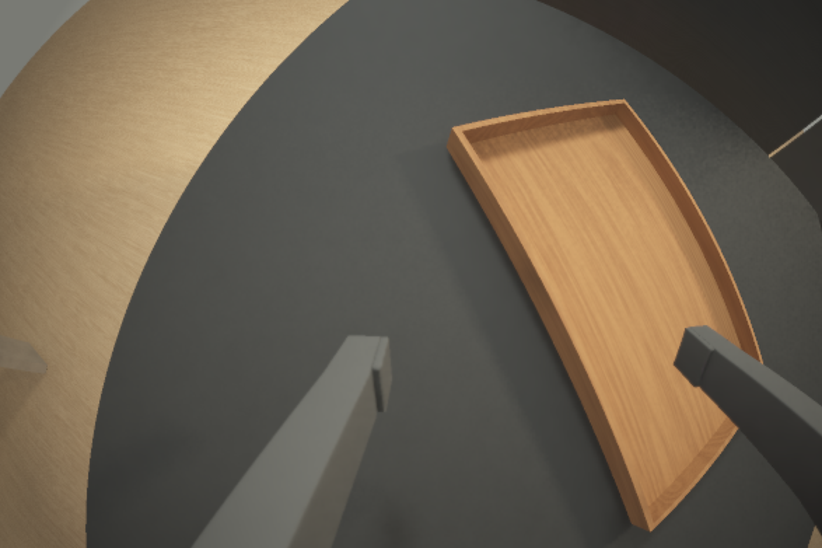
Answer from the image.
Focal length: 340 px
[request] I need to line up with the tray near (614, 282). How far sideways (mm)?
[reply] Right 66mm.
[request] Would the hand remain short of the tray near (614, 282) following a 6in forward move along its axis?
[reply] Nope.
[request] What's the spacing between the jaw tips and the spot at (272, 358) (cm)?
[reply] ~12.0cm.
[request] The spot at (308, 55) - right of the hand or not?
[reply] Nope.
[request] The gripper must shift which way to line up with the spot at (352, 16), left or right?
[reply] Left.
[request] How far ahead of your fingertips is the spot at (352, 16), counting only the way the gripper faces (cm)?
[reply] ~20.0cm.
